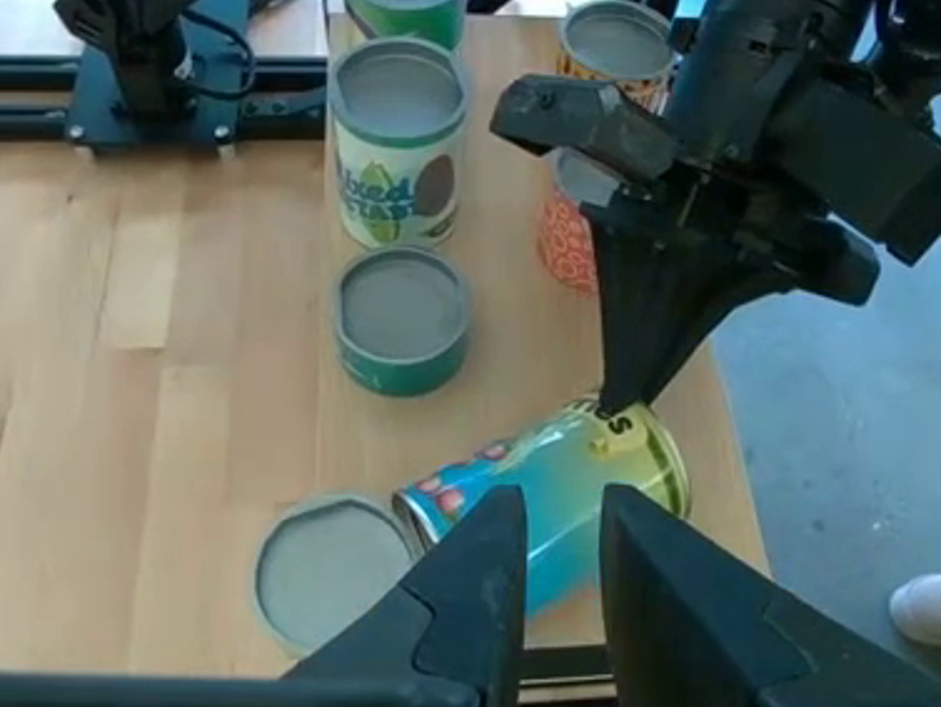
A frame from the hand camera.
**How do I reposition the tool tip sideways and up or down so it's aimed at the white-and-green can seen at x=400, y=86? Use centimeters. Reply in plain English.**
Depth aside, aligning with the white-and-green can seen at x=400, y=86 needs a move of 4.8 centimetres left and 5.5 centimetres up.

**Should the jaws be shifted right to match up with the short green tin seen at x=400, y=291? True or false?**
False.

**By how much should the gripper move forward to bring its tips level with the short green tin seen at x=400, y=291? Use centimeters. Reply in plain English.**
The short green tin seen at x=400, y=291 lies ahead of the gripper tips, along the gripper axis, by 27.5 centimetres.

**The white-and-green can seen at x=400, y=86 — how far ahead of the fingertips along the approach axis? Use centimeters. Reply in plain English.**
The axial distance from the jaws to the white-and-green can seen at x=400, y=86 is 29.7 centimetres.

